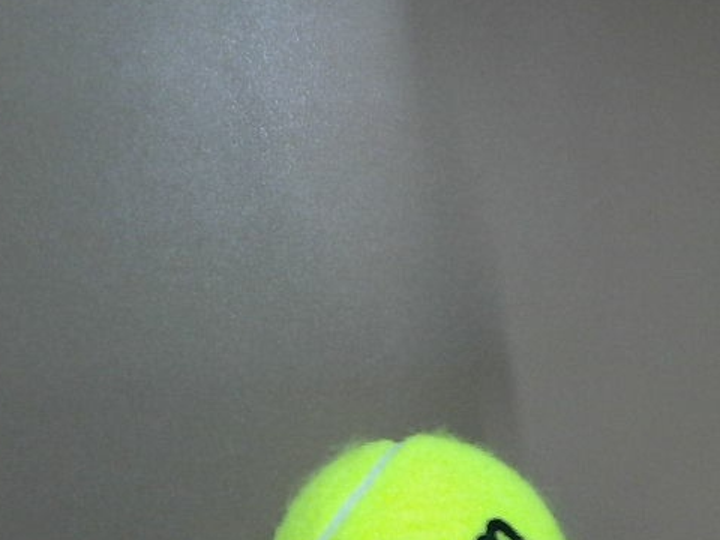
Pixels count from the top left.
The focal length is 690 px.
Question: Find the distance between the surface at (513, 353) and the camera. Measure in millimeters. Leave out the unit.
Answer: 212

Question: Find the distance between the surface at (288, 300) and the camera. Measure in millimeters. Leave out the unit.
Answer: 202

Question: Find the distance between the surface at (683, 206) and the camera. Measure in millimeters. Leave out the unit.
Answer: 236

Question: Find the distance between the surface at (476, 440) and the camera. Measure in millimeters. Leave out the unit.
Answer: 204

